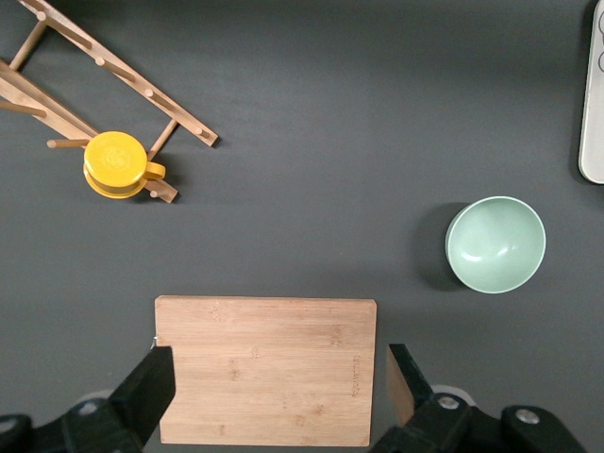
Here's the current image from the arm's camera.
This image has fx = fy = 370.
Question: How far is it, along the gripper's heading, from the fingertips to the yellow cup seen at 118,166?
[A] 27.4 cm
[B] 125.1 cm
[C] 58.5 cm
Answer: [A]

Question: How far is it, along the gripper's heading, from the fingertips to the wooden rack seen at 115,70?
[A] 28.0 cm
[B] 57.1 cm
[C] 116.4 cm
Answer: [A]

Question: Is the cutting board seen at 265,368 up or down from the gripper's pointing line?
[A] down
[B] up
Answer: [A]

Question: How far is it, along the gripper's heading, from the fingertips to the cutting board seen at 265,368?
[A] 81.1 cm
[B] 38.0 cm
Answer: [B]

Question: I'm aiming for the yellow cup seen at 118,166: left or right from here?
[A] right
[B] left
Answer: [B]

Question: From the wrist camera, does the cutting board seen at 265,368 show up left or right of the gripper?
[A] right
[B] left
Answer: [B]

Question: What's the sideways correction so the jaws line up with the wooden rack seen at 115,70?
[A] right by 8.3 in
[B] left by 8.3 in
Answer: [B]

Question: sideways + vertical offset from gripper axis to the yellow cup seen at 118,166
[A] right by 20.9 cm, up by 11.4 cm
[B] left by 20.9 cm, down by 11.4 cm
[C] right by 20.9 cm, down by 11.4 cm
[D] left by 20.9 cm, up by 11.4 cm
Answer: [D]

